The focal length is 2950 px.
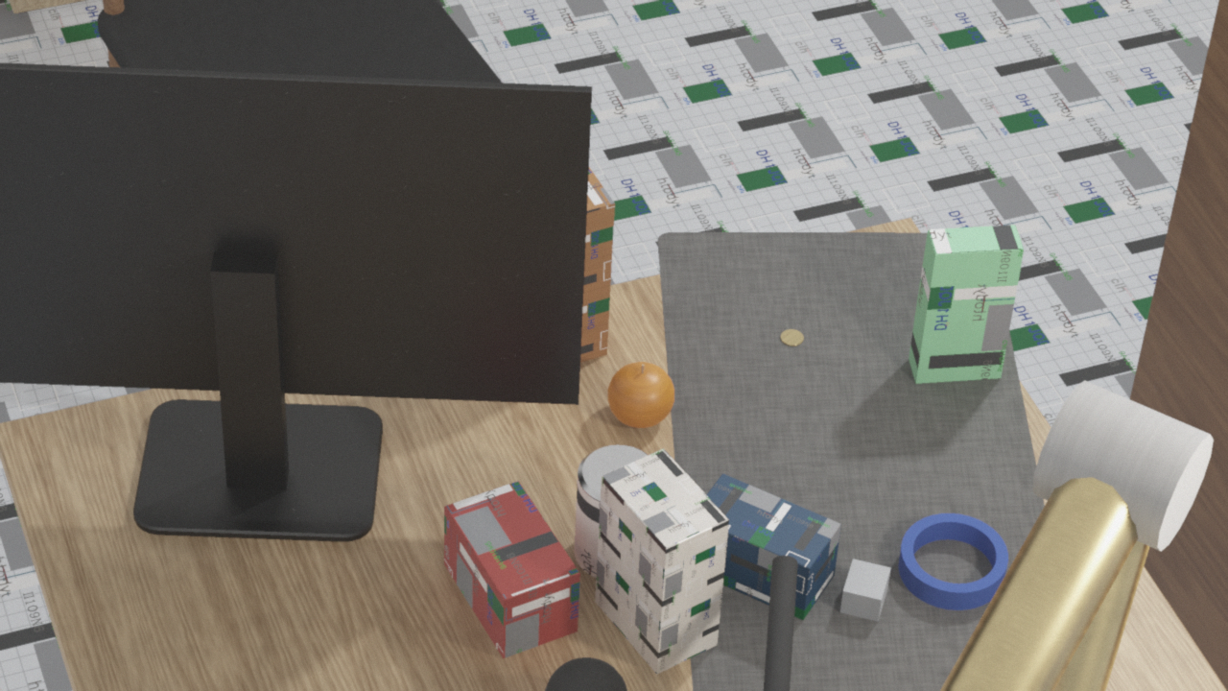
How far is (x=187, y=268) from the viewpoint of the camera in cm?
257.5

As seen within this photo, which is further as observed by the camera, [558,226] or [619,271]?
[619,271]

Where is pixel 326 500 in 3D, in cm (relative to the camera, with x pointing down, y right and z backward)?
(14.3, -26.5, -272.1)

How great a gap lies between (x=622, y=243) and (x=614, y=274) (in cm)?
7.0

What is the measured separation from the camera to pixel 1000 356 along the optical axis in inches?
112.79

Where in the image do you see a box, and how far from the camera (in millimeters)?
[772,536], 2627 millimeters

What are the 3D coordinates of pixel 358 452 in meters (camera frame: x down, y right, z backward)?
(0.100, -0.240, -2.767)

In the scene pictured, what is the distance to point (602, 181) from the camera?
4516 mm

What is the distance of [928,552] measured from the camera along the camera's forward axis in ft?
8.912

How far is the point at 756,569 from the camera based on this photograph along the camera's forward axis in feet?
8.659

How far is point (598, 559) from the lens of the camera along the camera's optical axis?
2.615 metres

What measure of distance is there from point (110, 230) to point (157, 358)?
154mm

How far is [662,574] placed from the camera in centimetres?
251.0

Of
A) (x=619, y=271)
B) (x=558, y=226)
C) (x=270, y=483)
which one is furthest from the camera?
(x=619, y=271)

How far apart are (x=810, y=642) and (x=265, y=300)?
57.0 centimetres

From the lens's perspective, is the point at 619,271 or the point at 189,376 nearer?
the point at 189,376

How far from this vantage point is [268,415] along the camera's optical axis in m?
2.661

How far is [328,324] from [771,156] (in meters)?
2.037
